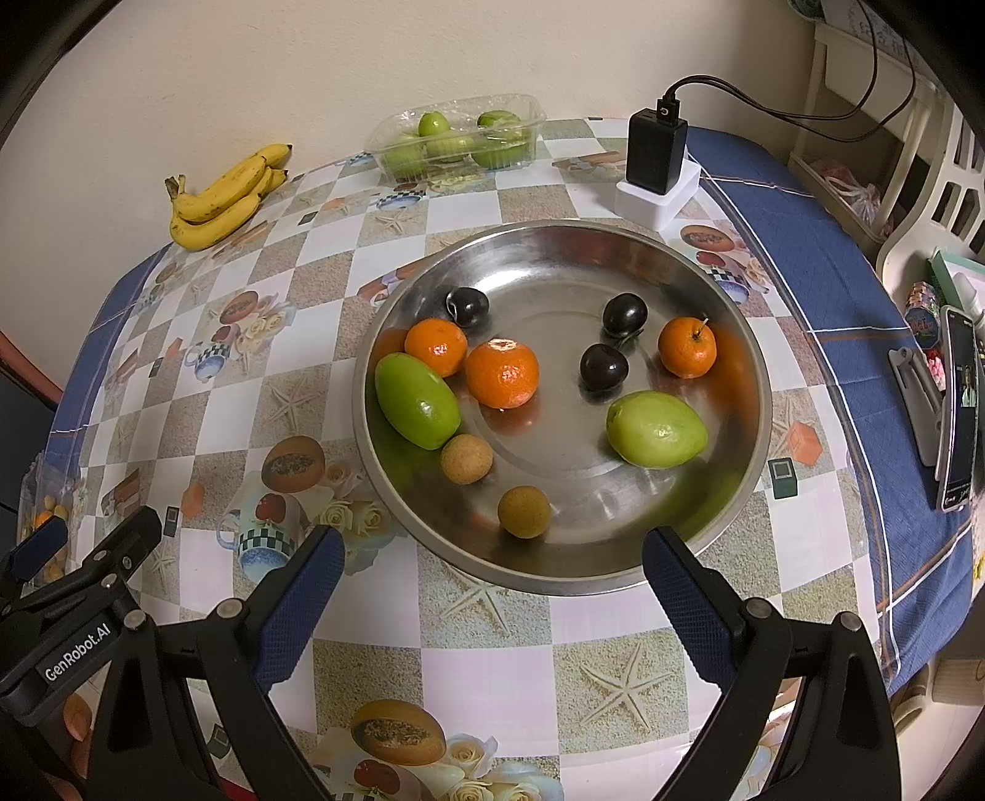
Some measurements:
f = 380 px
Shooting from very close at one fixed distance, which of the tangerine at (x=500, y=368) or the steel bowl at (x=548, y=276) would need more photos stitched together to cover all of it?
The steel bowl.
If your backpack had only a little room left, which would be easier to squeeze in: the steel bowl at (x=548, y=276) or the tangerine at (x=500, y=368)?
The tangerine.
